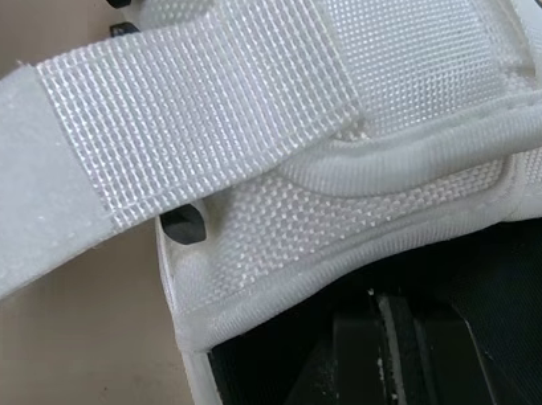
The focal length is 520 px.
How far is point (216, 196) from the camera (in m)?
0.084
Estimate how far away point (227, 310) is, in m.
0.086
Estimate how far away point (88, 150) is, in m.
0.071
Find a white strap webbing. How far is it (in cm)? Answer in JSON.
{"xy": [101, 138], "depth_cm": 7.2}
